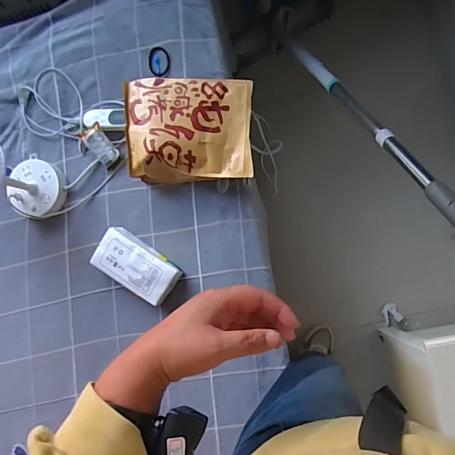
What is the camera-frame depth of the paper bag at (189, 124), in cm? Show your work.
Edges: (125, 128), (250, 128)
Real size across the view: about 26.2 cm
Size in the image = 250 - 125 = 125 px
Focal length: about 410 px
Depth = focal length * real size / size in the image = 410 * 26.2 / 125 = 85.9 cm
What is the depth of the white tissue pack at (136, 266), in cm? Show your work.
Edges: (100, 241), (172, 290)
Real size across the view: about 18.7 cm
Size in the image = sqrt((172 - 100)^2 + (290 - 241)^2) = 87 px
Depth = focal length * real size / size in the image = 410 * 18.7 / 87 = 88.1 cm
